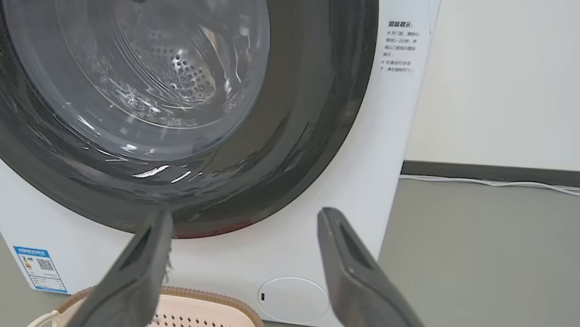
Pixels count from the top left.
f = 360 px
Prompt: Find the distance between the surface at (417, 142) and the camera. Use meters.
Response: 1.079

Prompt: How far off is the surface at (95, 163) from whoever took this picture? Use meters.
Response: 0.471

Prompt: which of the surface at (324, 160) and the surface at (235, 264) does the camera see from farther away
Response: surface at (235, 264)

